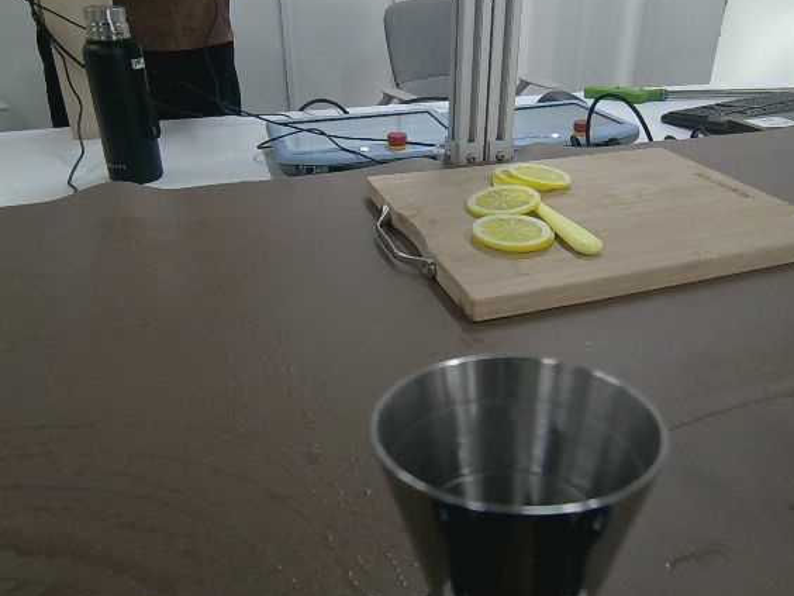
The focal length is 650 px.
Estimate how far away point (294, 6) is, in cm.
237.3
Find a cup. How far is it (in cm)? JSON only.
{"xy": [521, 462], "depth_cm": 18.3}
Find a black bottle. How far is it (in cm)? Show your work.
Pixel: (114, 58)
Edges: (93, 100), (148, 88)
Size in pixels = sqrt((148 - 93)^2 + (100 - 88)^2) = 56 px
True size ≈ 7.0 cm
Depth = focal length * true size / size in pixels = 650 * 7.0 / 56 = 81.2 cm
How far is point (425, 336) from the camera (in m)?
0.393
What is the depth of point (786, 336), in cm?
40.4
